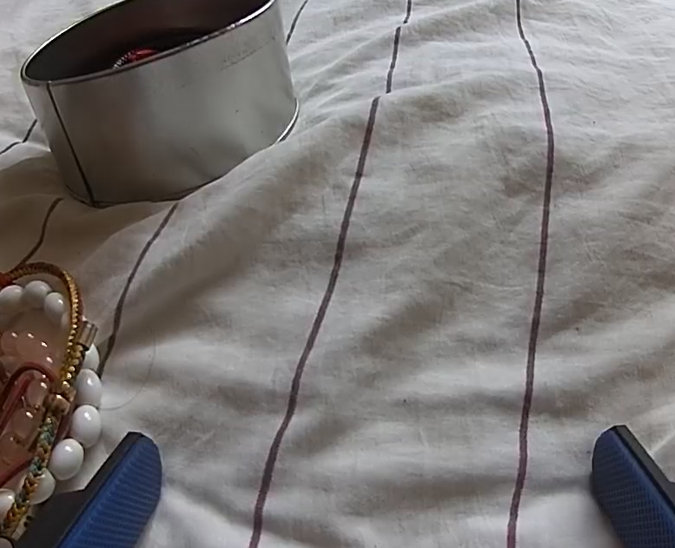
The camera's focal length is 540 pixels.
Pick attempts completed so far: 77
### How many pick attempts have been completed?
So far, 77 pick attempts have been completed.

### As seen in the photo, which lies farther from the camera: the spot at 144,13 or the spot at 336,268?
spot at 144,13

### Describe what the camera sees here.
A wrinkled, pale cloth with thin dark lines fills most of the view. An open silver metal container with something red inside sits at the upper left, and beaded and braided jewelry lies at the left edge. Two blue and black gripper fingers reach in from the bottom corners.

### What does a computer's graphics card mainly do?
It processes and produces the images shown on the screen.

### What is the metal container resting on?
A striped cloth

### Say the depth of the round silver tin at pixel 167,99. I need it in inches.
5.8

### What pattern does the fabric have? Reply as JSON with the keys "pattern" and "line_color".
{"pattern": "stripes", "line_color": "dark purple"}

